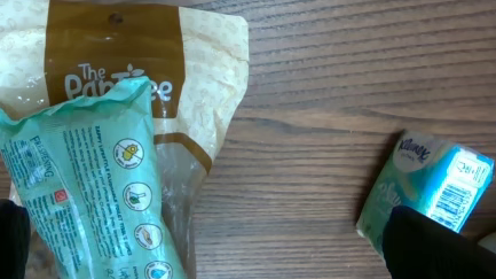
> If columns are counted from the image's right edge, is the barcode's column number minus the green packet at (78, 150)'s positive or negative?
negative
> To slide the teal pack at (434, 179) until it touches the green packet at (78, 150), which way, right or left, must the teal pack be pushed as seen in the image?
left
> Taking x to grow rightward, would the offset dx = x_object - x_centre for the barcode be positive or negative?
positive
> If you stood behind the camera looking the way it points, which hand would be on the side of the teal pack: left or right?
right
